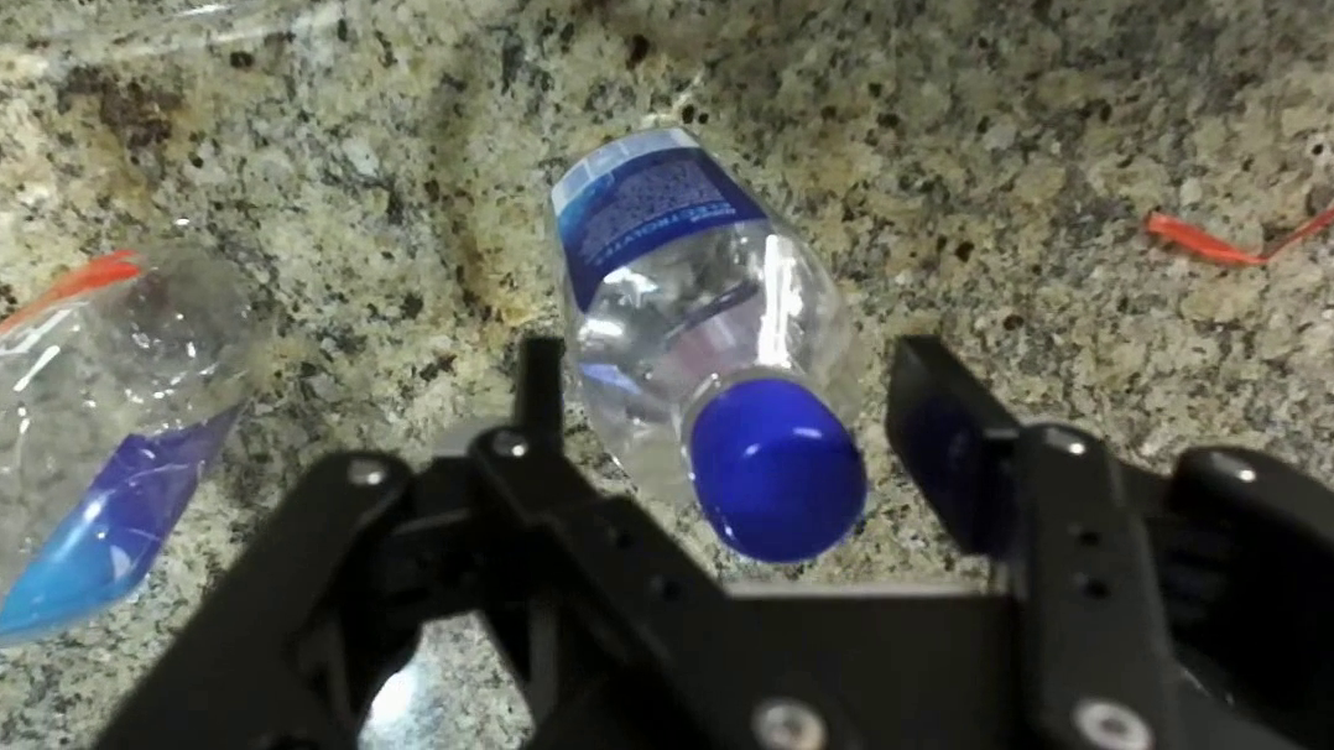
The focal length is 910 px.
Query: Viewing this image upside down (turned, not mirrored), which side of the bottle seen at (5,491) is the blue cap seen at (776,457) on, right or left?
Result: left
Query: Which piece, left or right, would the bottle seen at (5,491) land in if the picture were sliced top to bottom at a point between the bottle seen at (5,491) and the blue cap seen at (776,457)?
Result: left
